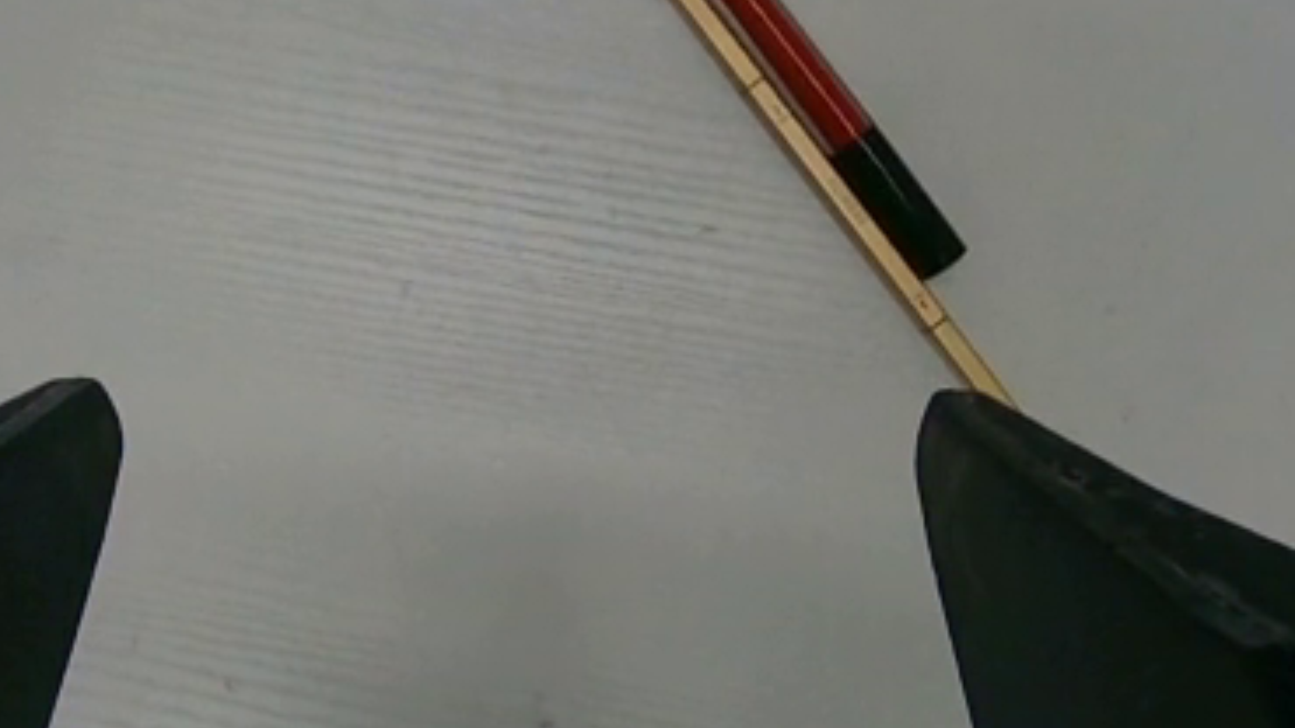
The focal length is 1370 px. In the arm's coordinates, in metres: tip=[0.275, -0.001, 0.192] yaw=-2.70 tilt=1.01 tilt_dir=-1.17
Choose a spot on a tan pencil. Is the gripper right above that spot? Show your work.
Tan pencil: at (708, 26)
Spot straight below the gripper: (496, 424)
Error right in the picture ≈ 0.050 m
Error up in the picture ≈ 0.097 m
Picture right, in the arm's axes = (cos(yaw), sin(yaw)) = (cos(-2.70), sin(-2.70)) = (-0.904, -0.427)
Picture up, in the arm's axes = (-sin(yaw), cos(yaw)) = (0.427, -0.904)
Move = error right · picture right + error up · picture up = 0.050 · (-0.904, -0.427) + 0.097 · (0.427, -0.904) = (-0.004, -0.109) m
New position = tip + move = (0.275, -0.001) + (-0.004, -0.109) = (0.271, -0.110) m
Length of the move = √((-0.004)² + (-0.109)²) = 0.109 m
Lined up (within 0.02 m)? 0.109 ≥ 0.02, so no
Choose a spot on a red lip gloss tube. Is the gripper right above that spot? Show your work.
Red lip gloss tube: at (866, 162)
Spot straight below the gripper: (496, 424)
Error right in the picture ≈ 0.087 m
Error up in the picture ≈ 0.063 m
Picture right, in the arm's axes = (cos(yaw), sin(yaw)) = (cos(-2.70), sin(-2.70)) = (-0.904, -0.427)
Picture up, in the arm's axes = (-sin(yaw), cos(yaw)) = (0.427, -0.904)
Move = error right · picture right + error up · picture up = 0.087 · (-0.904, -0.427) + 0.063 · (0.427, -0.904) = (-0.052, -0.094) m
New position = tip + move = (0.275, -0.001) + (-0.052, -0.094) = (0.223, -0.095) m
Length of the move = √((-0.052)² + (-0.094)²) = 0.107 m
Lined up (within 0.02 m)? 0.107 ≥ 0.02, so no
